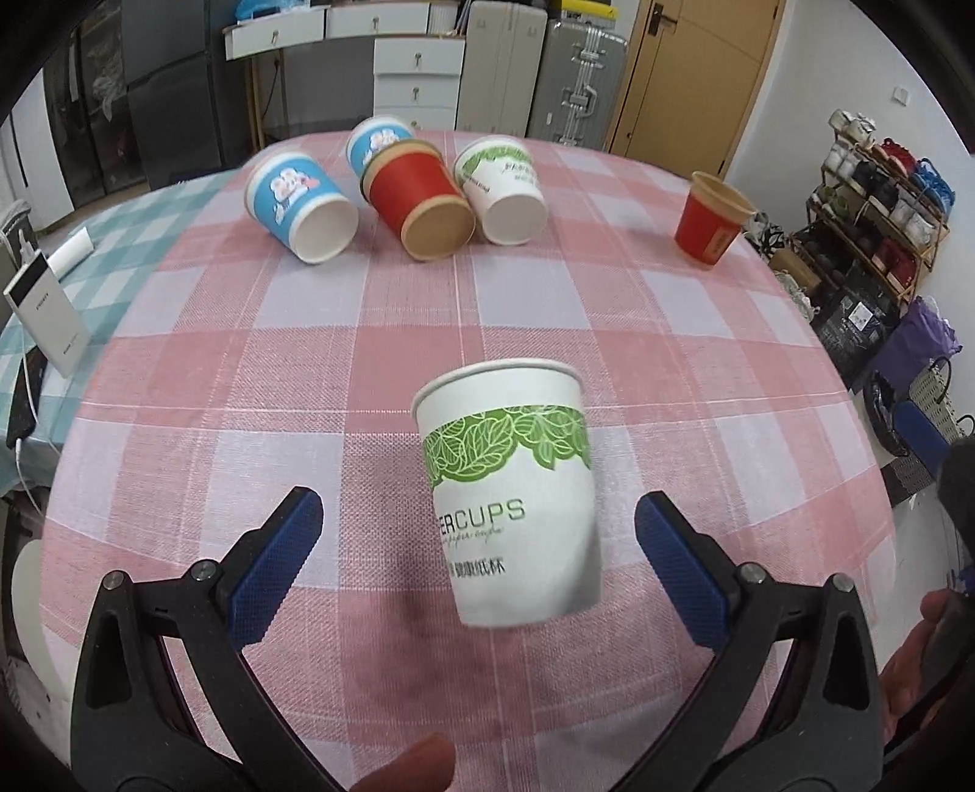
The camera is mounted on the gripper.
Operator: To grasp the white leaf cup at (x=503, y=427), what opening width is needed, in centimetres? Leave out the unit.
Robot: 5.5
Operator: which is nearer, the red cup at (x=716, y=210) or the white leaf cup at (x=503, y=427)
Robot: white leaf cup
